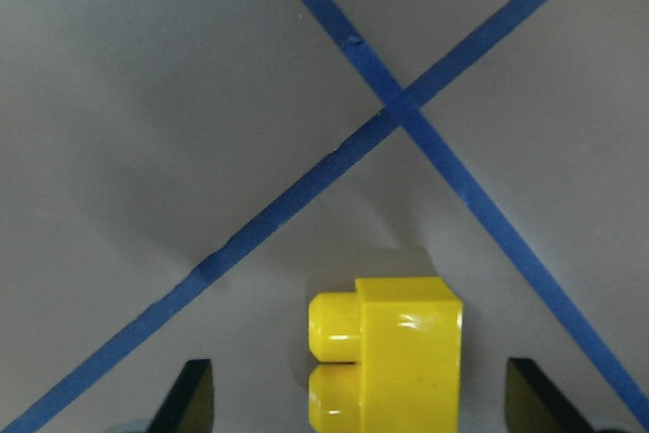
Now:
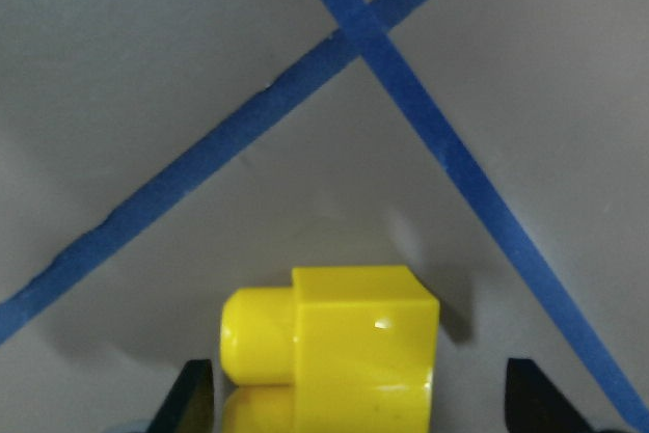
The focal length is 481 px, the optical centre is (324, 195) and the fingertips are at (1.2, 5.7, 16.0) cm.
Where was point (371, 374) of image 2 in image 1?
[414, 355]
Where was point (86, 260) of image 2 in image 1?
[212, 272]
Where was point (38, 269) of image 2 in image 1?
[180, 279]
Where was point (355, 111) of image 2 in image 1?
[398, 165]
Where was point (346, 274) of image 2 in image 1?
[395, 283]
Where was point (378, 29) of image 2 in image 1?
[413, 107]
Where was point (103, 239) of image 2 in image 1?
[223, 258]
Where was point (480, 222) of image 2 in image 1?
[496, 244]
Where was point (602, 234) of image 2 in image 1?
[596, 252]
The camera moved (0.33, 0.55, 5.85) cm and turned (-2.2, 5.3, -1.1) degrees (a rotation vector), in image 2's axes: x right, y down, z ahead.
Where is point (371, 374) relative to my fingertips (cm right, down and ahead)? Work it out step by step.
Match in image 1: (414, 355)
Lens distortion: small
Without the rotation = (414, 355) rotated by (2.2, -5.3, 1.1) degrees = (365, 334)
Shift in y = 334 − 374 = -40 px
Pixels from centre = 334 − 195 = 139 px
Depth = (focal length × move down − pixels from centre × move ahead) ÷ shift = (481 × 0.55 − 139 × 5.85) ÷ (-40) = (264.55 − 813.15) ÷ (-40) = -548.6 ÷ (-40) = 13.7 cm
Right of the camera = (x − centre x) × depth ÷ focal length = (371 − 324) × 13.7 ÷ 481 = 1.3 cm
Down from the camera = (y − centre y) × depth ÷ focal length = (374 − 195) × 13.7 ÷ 481 = 5.1 cm
From the fingertips = (right, down, depth) − fingertips = (1.3, 5.1, 13.7) − (1.2, 5.7, 16.0) = (0.1, -0.6, -2.3) cm
Between the fingers? yes
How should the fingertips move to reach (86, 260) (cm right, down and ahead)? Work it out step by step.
Match in image 1: (212, 272)
Lens distortion: small
Without the rotation = (212, 272) rotated by (2.2, -5.3, 1.1) degrees = (163, 252)
Shift in x = 163 − 86 = 77 px
Pixels from centre = 163 − 324 = -161 px
Depth = (focal length × move right − pixels from centre × move ahead) ÷ shift = (481 × 0.33 − (-161) × 5.85) ÷ 77 = (158.73 − (-941.85)) ÷ 77 = 1100.58 ÷ 77 = 14.3 cm
Right of the camera = (x − centre x) × depth ÷ focal length = (86 − 324) × 14.3 ÷ 481 = -7.1 cm
Down from the camera = (y − centre y) × depth ÷ focal length = (260 − 195) × 14.3 ÷ 481 = 1.9 cm
From the fingertips = (right, down, depth) − fingertips = (-7.1, 1.9, 14.3) − (1.2, 5.7, 16.0) = (-8.3, -3.8, -1.7) cm
Between the fingers? no
